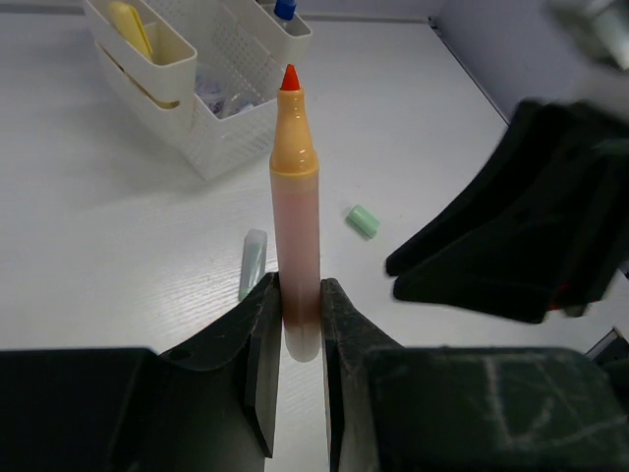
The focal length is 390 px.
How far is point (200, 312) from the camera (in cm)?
37.7
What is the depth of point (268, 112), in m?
0.42
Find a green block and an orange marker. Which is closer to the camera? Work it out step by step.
Green block: pixel (363, 220), depth ≈ 49.0 cm
Orange marker: pixel (295, 216), depth ≈ 11.2 cm
Compare the depths: 11.2 < 49.0
Answer: orange marker
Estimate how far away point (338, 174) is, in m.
0.53
